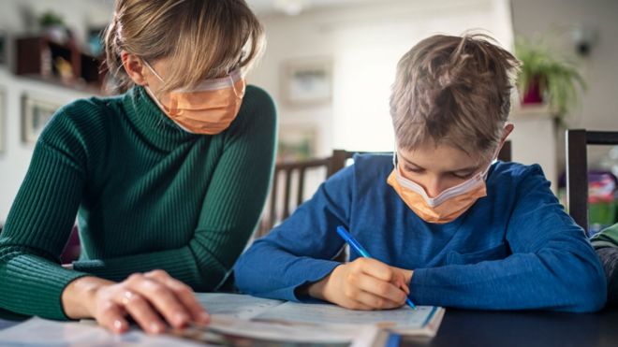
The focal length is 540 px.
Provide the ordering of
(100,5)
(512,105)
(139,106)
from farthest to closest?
1. (100,5)
2. (139,106)
3. (512,105)

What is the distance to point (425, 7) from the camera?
495cm

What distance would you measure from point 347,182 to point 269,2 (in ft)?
15.2

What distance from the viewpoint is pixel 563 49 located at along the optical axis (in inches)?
127

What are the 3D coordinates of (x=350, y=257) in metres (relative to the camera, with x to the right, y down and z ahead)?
(0.08, 0.16, 1.02)

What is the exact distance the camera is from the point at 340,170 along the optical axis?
41.1 inches

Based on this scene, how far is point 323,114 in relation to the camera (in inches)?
207

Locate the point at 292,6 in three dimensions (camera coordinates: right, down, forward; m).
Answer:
(-0.13, -1.34, 4.28)

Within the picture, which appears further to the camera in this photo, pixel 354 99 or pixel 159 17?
pixel 354 99

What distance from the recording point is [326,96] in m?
5.25

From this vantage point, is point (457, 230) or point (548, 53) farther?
point (548, 53)

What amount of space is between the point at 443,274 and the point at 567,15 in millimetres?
3080

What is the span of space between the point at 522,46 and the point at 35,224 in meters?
2.44

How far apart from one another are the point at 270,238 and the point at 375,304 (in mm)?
283

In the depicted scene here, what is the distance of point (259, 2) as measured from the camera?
5.26 m

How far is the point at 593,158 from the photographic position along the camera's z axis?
9.40ft

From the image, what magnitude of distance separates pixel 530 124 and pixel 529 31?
883mm

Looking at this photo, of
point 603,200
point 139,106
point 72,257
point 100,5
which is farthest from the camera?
point 100,5

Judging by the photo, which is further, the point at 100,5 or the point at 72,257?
the point at 100,5

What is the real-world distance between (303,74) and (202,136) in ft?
14.4

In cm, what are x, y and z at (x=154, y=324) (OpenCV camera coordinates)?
(-15, 14, 51)

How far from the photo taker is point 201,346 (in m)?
0.46

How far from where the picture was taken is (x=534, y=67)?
2.55m
